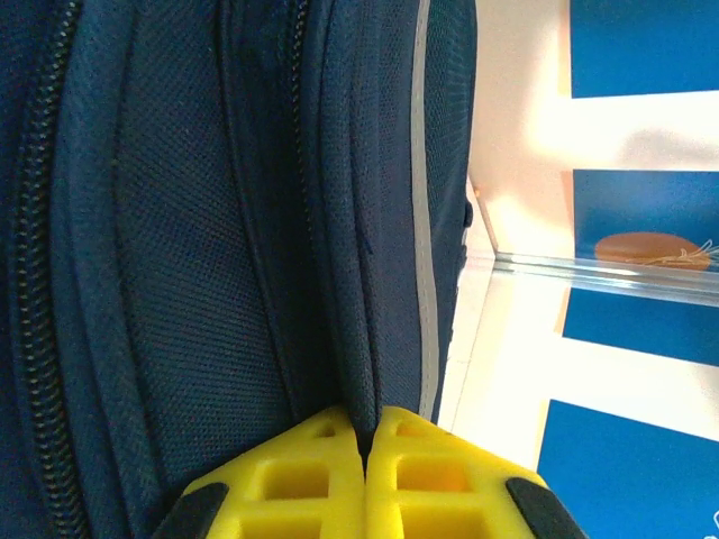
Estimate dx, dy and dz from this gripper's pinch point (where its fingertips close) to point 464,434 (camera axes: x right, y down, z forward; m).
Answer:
(0.180, 0.253, 0.673)

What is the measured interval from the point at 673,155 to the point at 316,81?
589 mm

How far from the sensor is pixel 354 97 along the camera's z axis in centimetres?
7.2

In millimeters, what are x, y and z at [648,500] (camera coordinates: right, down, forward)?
(419, 336, 634)

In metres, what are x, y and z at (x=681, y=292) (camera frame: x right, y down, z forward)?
(0.530, 0.039, 0.721)

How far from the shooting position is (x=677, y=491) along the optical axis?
2.053 feet

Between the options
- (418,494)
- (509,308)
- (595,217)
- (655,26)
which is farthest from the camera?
(509,308)

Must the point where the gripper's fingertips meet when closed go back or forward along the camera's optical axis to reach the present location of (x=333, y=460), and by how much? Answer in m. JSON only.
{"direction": "back", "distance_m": 0.024}

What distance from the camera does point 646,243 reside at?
675 mm

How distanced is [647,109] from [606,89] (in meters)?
0.051

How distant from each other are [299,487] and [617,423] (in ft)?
2.531

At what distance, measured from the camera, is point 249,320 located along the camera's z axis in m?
0.079

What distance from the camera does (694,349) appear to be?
0.691 meters

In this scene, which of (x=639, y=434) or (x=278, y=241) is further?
(x=639, y=434)

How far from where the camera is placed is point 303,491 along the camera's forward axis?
0.072 metres

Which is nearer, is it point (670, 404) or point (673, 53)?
point (673, 53)

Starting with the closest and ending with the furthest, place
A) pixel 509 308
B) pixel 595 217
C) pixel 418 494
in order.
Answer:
pixel 418 494 → pixel 595 217 → pixel 509 308

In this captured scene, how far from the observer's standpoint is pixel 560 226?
71.7 centimetres

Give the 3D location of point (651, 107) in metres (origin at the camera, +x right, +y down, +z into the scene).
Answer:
(0.311, -0.173, 0.468)

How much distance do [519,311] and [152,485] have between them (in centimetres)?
82.7

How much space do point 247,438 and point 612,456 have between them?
76.5 cm

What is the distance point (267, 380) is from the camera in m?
0.082

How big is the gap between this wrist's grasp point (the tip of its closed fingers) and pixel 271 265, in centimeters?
4.2

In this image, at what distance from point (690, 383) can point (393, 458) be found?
0.801m

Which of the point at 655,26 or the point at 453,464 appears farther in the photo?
the point at 655,26

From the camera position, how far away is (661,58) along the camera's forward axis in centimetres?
41.9

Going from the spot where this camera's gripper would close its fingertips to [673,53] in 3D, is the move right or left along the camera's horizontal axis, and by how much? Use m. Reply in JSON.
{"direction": "right", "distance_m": 0.293}
